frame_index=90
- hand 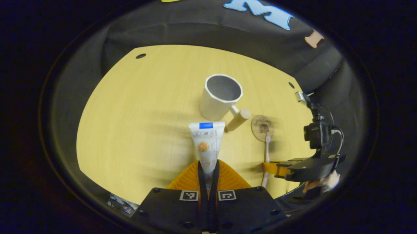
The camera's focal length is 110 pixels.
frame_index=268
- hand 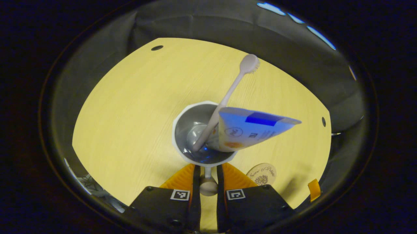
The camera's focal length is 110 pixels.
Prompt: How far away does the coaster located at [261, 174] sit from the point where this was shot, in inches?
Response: ~8.0 inches

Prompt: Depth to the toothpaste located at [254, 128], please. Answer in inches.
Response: ~2.1 inches

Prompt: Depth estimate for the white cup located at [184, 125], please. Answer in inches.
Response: ~5.8 inches

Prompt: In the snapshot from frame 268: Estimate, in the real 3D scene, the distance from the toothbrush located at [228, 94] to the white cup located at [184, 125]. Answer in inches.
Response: ~3.1 inches

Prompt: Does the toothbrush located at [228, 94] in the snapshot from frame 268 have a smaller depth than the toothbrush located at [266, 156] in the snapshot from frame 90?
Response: yep

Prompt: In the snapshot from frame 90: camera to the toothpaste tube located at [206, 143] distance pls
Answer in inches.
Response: ~4.5 inches

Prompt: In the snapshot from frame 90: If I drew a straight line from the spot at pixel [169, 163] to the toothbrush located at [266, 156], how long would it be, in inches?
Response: ~11.3 inches

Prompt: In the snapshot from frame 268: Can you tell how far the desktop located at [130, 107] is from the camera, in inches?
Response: ~9.5 inches

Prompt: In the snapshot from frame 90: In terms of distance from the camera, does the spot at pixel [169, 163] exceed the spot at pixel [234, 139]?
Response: nope

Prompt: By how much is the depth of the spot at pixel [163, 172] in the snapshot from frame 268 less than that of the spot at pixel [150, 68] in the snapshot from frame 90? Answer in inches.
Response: 6.8 inches

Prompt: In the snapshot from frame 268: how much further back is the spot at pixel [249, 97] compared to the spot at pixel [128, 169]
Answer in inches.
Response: ~4.3 inches

